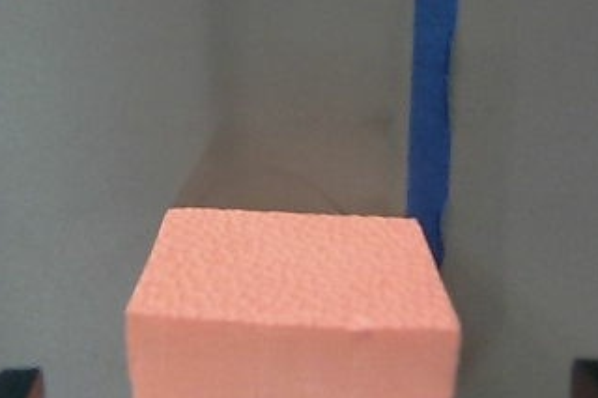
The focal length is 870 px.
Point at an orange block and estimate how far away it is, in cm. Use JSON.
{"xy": [294, 337], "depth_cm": 14.7}
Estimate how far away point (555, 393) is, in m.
0.21
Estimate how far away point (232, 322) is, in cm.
14.8
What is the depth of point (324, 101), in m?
0.20
